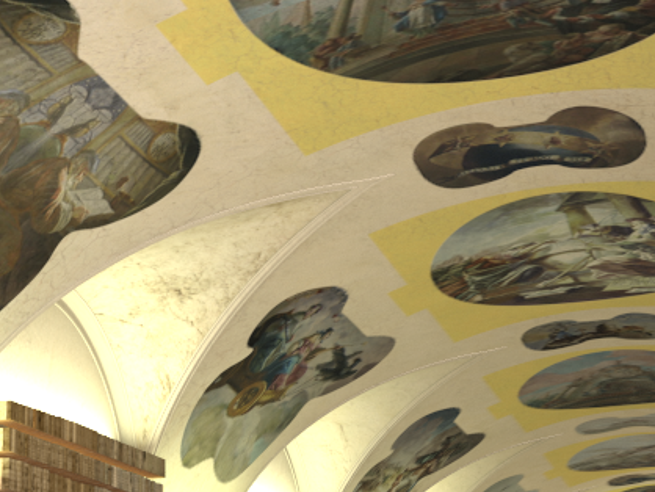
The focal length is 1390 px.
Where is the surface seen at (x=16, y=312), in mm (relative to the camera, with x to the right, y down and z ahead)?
(-2992, 643, 13373)

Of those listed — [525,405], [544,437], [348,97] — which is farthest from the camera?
[544,437]

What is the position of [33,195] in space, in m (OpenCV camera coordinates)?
(-2.60, -0.44, 12.40)

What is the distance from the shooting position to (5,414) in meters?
13.4

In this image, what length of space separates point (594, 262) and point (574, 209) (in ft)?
7.17

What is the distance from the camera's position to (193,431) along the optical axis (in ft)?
59.1

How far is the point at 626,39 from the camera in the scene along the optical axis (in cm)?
1247

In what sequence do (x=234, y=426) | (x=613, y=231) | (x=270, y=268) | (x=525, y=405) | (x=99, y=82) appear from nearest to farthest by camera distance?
(x=99, y=82), (x=270, y=268), (x=613, y=231), (x=234, y=426), (x=525, y=405)

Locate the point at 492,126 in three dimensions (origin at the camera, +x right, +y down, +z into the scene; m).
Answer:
(1.69, -1.21, 14.36)

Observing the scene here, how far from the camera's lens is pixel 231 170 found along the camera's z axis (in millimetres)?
13854

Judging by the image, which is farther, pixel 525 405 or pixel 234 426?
pixel 525 405

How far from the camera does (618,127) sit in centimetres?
1437

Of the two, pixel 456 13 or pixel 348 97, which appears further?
pixel 348 97

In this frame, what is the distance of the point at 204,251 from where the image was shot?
1588 cm

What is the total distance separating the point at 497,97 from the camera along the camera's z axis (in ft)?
45.0

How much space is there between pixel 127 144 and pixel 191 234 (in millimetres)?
2917

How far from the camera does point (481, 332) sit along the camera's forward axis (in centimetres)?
2130

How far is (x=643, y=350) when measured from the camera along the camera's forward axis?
76.5 ft

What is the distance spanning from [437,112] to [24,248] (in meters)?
4.24

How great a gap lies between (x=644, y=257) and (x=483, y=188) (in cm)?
357

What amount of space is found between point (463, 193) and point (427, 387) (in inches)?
303

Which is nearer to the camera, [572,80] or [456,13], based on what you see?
[456,13]

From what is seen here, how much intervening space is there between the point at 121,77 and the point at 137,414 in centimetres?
660
